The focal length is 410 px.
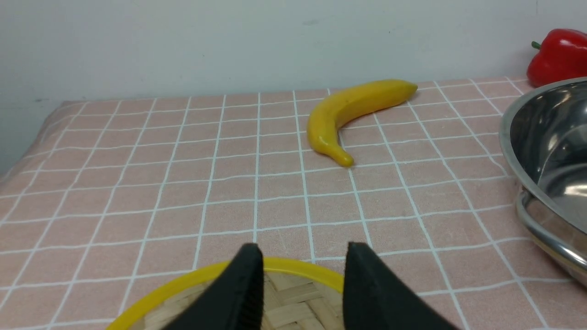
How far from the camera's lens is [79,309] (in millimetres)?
289

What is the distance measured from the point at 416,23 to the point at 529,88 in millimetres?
160

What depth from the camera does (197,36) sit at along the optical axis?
1.655ft

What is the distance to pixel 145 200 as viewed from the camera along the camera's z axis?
381 mm

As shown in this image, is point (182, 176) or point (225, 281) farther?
point (182, 176)

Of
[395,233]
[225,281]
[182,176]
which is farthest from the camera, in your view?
[182,176]

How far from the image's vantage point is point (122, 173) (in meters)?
0.416

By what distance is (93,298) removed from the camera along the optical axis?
0.972 feet

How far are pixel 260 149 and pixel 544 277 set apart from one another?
27.4 cm

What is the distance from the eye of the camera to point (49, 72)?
0.527 metres

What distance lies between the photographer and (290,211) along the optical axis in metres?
0.357

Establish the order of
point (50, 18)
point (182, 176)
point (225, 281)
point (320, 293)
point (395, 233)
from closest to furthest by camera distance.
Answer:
point (225, 281)
point (320, 293)
point (395, 233)
point (182, 176)
point (50, 18)

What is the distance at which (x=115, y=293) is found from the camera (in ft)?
0.978

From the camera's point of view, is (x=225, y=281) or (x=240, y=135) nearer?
(x=225, y=281)

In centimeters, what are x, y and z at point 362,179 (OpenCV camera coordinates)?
(6.3, 0.9, 38.5)

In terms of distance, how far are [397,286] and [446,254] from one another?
239 mm

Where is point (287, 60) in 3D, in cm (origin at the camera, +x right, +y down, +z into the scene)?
(-1.0, -14.0, 52.7)

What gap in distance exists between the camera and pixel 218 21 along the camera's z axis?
1.618 ft

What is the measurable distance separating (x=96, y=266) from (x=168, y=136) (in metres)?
0.186

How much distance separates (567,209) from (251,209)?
26.3 cm

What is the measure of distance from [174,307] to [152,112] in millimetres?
310

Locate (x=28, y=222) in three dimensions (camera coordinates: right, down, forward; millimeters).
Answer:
(-235, 46, 365)

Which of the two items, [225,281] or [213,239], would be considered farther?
[213,239]
